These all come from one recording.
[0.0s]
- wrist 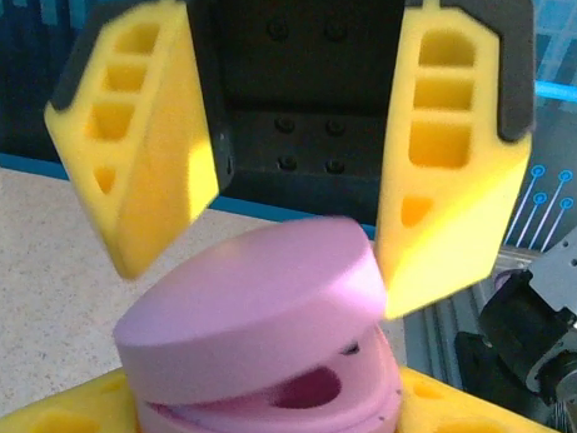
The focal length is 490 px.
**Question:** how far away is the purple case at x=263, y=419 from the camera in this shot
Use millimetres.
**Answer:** 61

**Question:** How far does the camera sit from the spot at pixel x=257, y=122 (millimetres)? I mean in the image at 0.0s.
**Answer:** 154

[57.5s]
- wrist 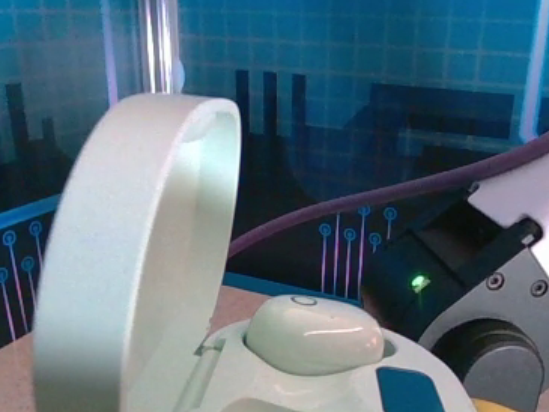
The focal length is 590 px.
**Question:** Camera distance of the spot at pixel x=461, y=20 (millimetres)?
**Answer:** 652

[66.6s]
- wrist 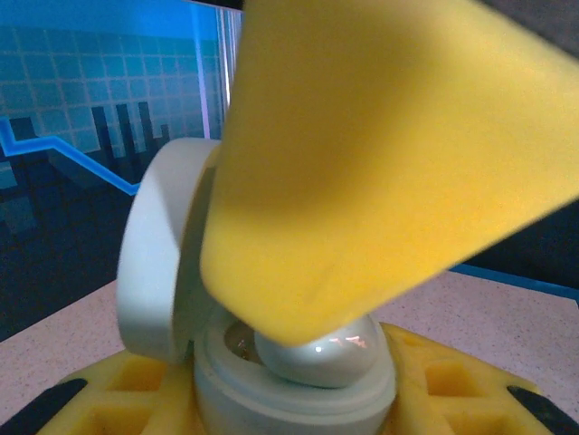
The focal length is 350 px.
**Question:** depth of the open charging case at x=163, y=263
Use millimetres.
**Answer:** 59

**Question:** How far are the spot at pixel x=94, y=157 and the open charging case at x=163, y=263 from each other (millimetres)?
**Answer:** 590

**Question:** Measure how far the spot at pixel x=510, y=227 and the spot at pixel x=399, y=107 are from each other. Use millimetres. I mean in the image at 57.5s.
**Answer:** 533

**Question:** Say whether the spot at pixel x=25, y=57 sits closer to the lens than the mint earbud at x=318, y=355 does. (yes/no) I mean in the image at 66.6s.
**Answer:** no

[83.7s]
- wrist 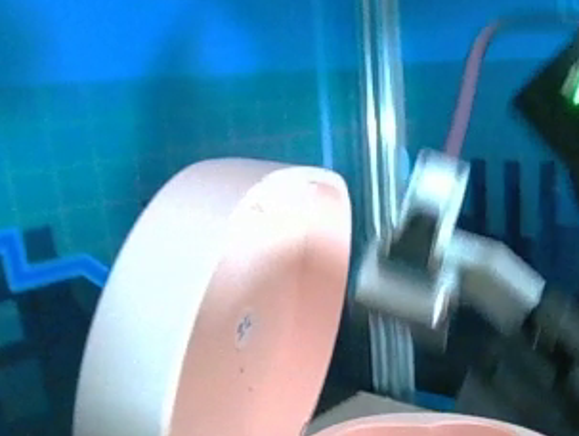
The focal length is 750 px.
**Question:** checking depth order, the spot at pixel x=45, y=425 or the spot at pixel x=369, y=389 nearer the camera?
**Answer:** spot at pixel x=45, y=425

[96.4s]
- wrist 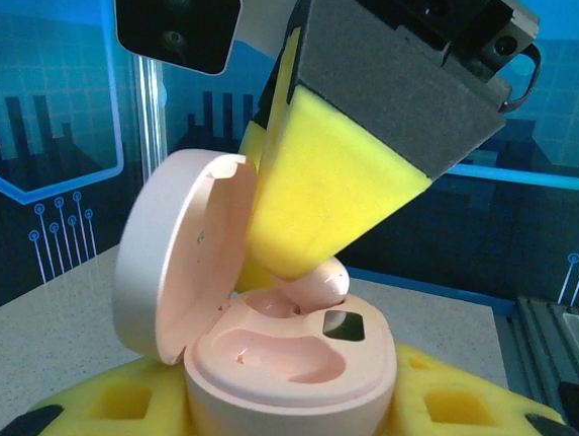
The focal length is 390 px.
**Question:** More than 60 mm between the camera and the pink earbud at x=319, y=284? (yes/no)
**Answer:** yes

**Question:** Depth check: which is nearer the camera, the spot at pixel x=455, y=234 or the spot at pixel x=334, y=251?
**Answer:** spot at pixel x=334, y=251

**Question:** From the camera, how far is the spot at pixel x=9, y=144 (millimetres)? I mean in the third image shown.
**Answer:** 460

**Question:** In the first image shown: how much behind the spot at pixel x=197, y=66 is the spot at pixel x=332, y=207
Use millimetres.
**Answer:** 620

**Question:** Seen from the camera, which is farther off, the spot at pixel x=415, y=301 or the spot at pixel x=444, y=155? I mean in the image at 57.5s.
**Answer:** spot at pixel x=444, y=155

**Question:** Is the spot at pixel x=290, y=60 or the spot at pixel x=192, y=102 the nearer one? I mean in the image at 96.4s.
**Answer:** spot at pixel x=290, y=60

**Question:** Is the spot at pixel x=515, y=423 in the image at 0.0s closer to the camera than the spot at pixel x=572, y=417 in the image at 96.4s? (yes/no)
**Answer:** yes

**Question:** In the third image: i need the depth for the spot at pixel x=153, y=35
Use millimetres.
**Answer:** 611

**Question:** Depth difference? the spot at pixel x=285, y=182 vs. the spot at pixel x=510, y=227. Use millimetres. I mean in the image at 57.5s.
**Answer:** 620

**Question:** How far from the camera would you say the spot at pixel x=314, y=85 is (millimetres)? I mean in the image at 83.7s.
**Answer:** 844

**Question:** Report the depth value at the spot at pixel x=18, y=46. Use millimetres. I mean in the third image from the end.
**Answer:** 450

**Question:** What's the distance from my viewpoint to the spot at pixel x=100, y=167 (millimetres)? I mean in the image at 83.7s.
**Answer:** 673

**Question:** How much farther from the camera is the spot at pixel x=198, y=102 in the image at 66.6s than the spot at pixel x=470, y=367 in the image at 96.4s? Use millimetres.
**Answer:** 224

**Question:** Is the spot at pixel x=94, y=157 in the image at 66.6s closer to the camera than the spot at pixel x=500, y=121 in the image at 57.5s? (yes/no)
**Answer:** yes

